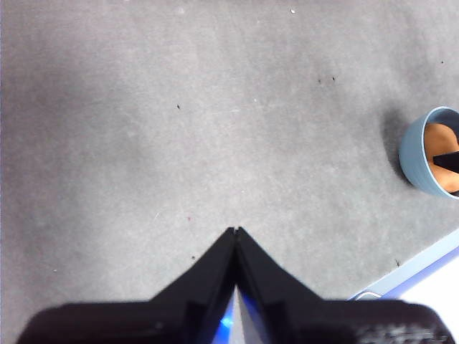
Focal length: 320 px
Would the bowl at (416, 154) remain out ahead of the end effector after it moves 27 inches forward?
no

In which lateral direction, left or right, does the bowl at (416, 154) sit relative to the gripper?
right

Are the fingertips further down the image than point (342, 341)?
no

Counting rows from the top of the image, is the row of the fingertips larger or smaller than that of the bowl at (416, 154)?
larger

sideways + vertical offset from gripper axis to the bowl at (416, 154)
right: 8.6 inches, then down: 1.9 inches

